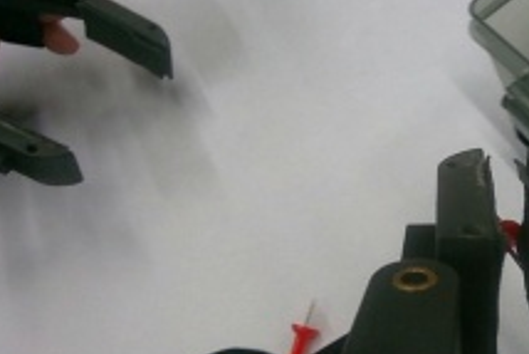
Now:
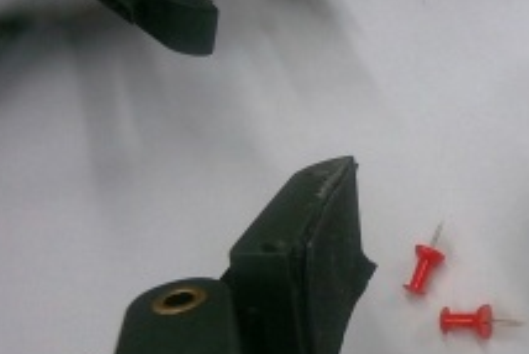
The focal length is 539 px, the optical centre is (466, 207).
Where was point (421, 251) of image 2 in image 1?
[297, 329]
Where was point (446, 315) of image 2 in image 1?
out of view
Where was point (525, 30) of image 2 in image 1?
[390, 104]
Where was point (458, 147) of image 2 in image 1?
[332, 224]
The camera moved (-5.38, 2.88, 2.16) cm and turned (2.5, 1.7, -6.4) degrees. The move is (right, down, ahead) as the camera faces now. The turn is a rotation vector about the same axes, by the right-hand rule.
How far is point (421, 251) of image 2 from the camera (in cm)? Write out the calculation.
Same point in image 1: (297, 329)
Lens distortion: small
Corrected for the turn = (297, 329) rotated by (-2.5, -1.7, 6.4) degrees = (263, 334)
Shift in x = 263 − 421 = -158 px
Pixels from centre = 263 − 466 = -203 px
Depth = (focal length × move right − pixels from centre × move ahead) ÷ shift = (539 × (-5.38) − (-203) × 2.16) ÷ (-158) = (-2899.82 − (-438.48)) ÷ (-158) = -2461.34 ÷ (-158) = 15.6 cm
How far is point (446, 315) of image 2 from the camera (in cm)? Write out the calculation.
Same point in image 1: out of view, so can't triangulate
Depth by eye ≈ 14.5 cm
